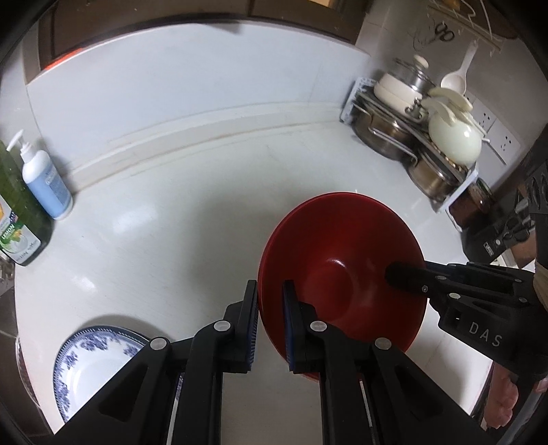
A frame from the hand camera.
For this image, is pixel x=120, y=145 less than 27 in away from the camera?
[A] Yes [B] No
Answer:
A
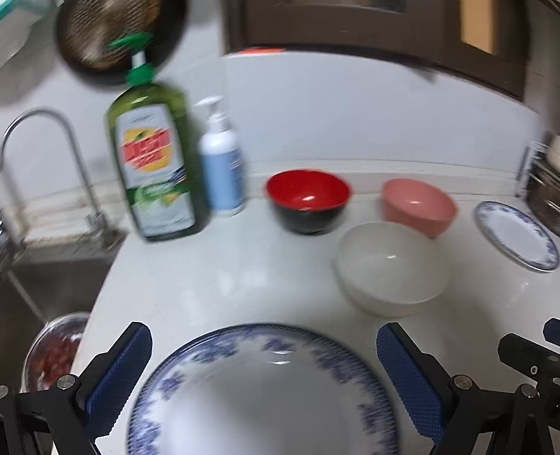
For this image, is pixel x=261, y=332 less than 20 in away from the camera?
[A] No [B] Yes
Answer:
B
